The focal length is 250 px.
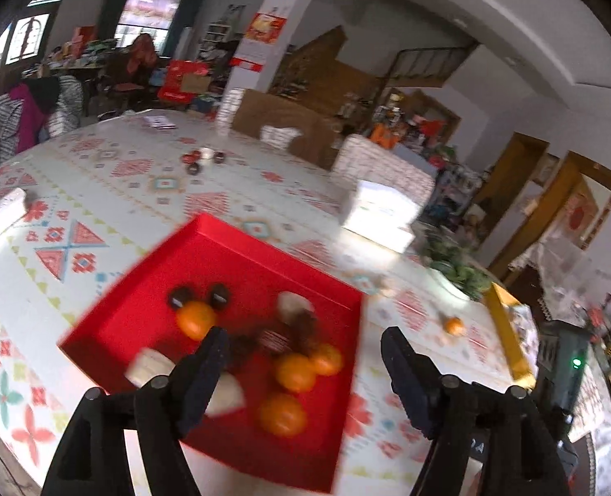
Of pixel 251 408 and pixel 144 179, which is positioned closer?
pixel 251 408

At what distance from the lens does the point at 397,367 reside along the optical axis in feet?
0.287

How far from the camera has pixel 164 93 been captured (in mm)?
1929

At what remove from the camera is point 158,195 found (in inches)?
13.11

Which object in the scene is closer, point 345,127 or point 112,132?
point 112,132

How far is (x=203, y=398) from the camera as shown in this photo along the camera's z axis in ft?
0.241

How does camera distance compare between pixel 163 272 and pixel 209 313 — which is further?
pixel 163 272

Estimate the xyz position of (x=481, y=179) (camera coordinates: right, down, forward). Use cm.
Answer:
(263.4, -106.7, 305.7)

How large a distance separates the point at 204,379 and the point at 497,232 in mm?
3337

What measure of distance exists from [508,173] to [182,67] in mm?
4180

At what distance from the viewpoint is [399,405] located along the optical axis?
0.741 ft

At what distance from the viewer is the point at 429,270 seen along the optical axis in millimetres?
501

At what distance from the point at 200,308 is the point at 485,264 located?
317.3 cm

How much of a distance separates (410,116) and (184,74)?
2.553 metres

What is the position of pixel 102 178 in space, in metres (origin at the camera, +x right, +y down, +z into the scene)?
(-0.332, -0.121, 0.306)

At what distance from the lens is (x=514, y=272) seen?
1.435m

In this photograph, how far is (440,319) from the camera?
38.1 centimetres
